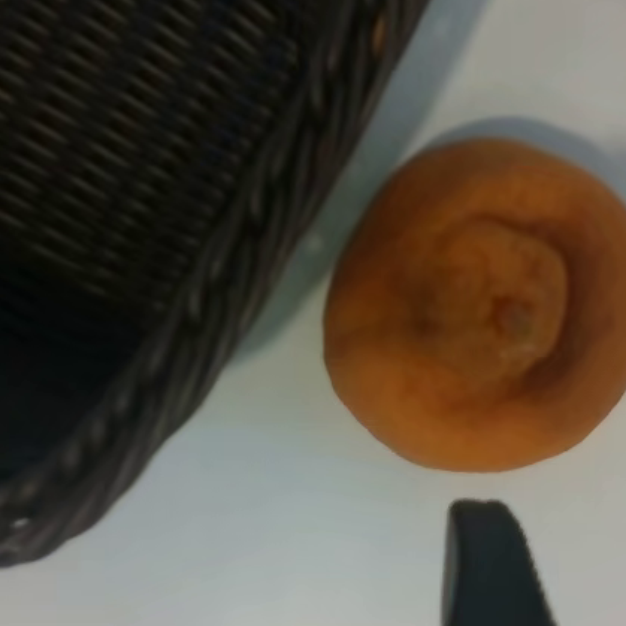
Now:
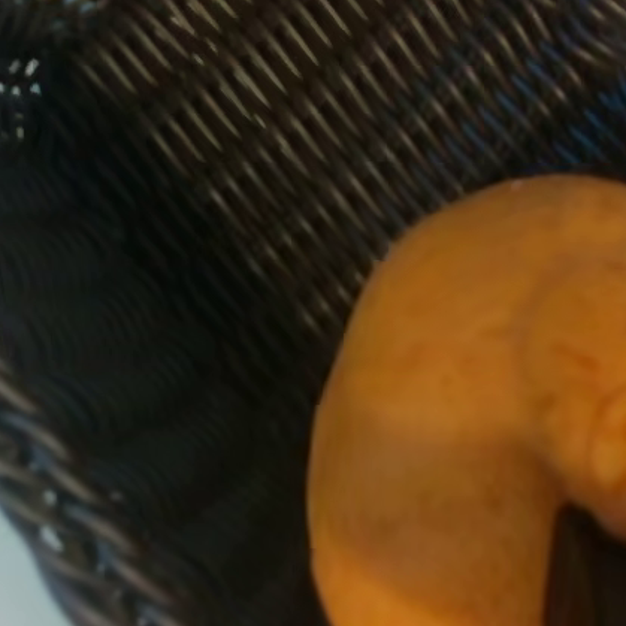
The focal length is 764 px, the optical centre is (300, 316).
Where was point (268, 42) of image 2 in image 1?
out of view
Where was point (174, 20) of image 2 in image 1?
out of view
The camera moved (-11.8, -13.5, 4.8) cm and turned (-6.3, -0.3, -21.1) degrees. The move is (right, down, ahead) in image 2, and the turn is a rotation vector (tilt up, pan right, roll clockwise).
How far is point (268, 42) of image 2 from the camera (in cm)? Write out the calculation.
Match in image 1: out of view, so can't triangulate
Depth ≈ 22.1 cm
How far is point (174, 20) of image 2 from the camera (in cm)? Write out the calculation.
Match in image 1: out of view, so can't triangulate
Depth ≈ 22.4 cm
